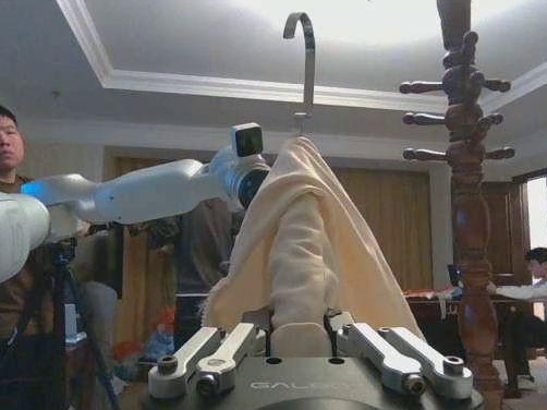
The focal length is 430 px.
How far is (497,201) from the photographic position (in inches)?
195.06

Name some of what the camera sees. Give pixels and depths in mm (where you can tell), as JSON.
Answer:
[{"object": "clothes", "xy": [301, 253]}, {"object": "tall turned-wood coat stand", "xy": [464, 176], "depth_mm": 1007}, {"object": "hook", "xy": [310, 56]}]

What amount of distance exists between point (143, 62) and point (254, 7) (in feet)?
3.80

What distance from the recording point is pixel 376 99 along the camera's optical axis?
12.920 feet

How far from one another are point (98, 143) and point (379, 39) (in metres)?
2.95

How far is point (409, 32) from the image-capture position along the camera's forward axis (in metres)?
2.91

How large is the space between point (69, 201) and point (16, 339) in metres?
1.13

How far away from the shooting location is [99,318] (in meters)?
3.52

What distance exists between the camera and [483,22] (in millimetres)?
2764

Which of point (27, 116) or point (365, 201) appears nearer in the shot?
point (27, 116)

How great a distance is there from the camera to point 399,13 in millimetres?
2685

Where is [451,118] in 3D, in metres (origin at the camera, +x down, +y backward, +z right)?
(-0.202, -1.001, 0.416)

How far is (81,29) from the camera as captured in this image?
2789 millimetres

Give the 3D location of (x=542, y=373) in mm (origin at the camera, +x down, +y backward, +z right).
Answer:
(1638, -4045, 2612)

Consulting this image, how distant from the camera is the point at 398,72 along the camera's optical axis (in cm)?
350.1

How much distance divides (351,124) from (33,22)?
2.89 metres

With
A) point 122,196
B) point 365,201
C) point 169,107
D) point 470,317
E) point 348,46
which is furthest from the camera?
point 365,201

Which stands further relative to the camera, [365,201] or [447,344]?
[365,201]
